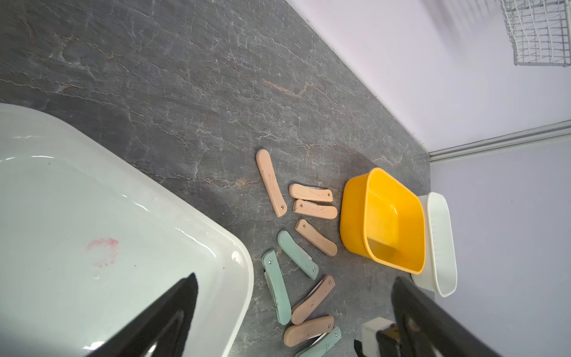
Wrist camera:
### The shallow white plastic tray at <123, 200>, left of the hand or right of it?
left

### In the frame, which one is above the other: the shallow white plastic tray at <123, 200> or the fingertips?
the shallow white plastic tray at <123, 200>

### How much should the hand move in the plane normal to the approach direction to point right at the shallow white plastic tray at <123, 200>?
left: 16.8 centimetres and down: 2.5 centimetres

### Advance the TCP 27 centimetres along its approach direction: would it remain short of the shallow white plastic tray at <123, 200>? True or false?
false

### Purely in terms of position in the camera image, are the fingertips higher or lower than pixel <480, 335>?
higher

